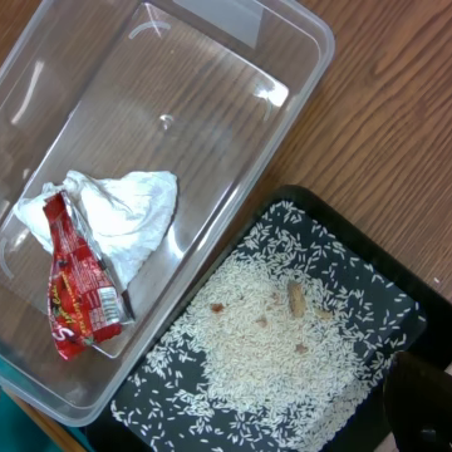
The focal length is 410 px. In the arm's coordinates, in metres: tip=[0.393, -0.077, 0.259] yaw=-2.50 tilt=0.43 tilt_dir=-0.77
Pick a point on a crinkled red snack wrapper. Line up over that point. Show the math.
Crinkled red snack wrapper: pixel (87, 309)
Where the gripper would land: (211, 263)
Offset right in the image ≈ -0.104 m
Offset up in the image ≈ -0.039 m
Image right, in the arm's axes = (cos(yaw), sin(yaw)) = (cos(-2.50), sin(-2.50)) = (-0.801, -0.598)
Image up, in the arm's axes = (-sin(yaw), cos(yaw)) = (0.598, -0.801)
Move = offset right × image right + offset up × image up = -0.104 × (-0.801, -0.598) + (-0.039) × (0.598, -0.801) = (0.060, 0.093) m
Target = tip + move = (0.393, -0.077) + (0.060, 0.093) = (0.453, 0.016) m
Length of the move = √(0.060² + 0.093²) = 0.111 m
Lined up before the move (within 0.02 m)? 0.111 ≥ 0.02, so no
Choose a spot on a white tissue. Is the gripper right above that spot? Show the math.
White tissue: pixel (126, 205)
Where the gripper would land: (211, 263)
Offset right in the image ≈ -0.072 m
Offset up in the image ≈ 0.050 m
Image right, in the arm's axes = (cos(yaw), sin(yaw)) = (cos(-2.50), sin(-2.50)) = (-0.801, -0.598)
Image up, in the arm's axes = (-sin(yaw), cos(yaw)) = (0.598, -0.801)
Move = offset right × image right + offset up × image up = -0.072 × (-0.801, -0.598) + 0.050 × (0.598, -0.801) = (0.088, 0.003) m
Target = tip + move = (0.393, -0.077) + (0.088, 0.003) = (0.481, -0.074) m
Length of the move = √(0.088² + 0.003²) = 0.088 m
Lined up (within 0.02 m)? 0.088 ≥ 0.02, so no
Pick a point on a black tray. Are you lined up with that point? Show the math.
Black tray: pixel (438, 333)
Where the gripper would land: (211, 263)
Offset right in the image ≈ 0.185 m
Offset up in the image ≈ -0.053 m
Image right, in the arm's axes = (cos(yaw), sin(yaw)) = (cos(-2.50), sin(-2.50)) = (-0.801, -0.598)
Image up, in the arm's axes = (-sin(yaw), cos(yaw)) = (0.598, -0.801)
Move = offset right × image right + offset up × image up = 0.185 × (-0.801, -0.598) + (-0.053) × (0.598, -0.801) = (-0.180, -0.068) m
Target = tip + move = (0.393, -0.077) + (-0.180, -0.068) = (0.213, -0.145) m
Length of the move = √((-0.180)² + (-0.068)²) = 0.192 m
Lined up (within 0.02 m)? 0.192 ≥ 0.02, so no
